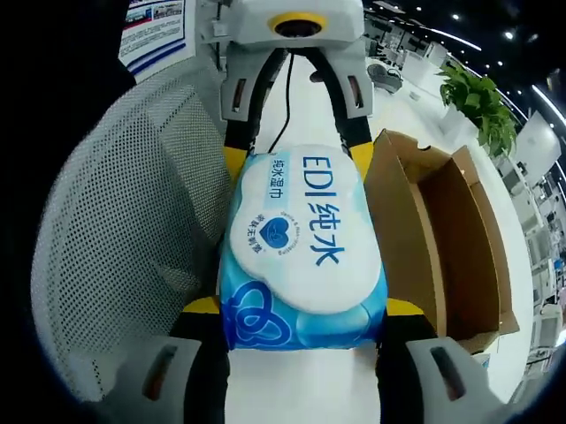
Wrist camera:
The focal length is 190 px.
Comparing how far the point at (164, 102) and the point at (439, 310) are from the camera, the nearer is the point at (164, 102).
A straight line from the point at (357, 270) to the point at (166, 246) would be 15.9cm long.
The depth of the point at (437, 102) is 79.8cm.
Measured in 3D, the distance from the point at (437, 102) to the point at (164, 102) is 141.9cm.
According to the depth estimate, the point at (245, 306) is 7.4cm from the camera.
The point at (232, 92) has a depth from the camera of 10.7cm.
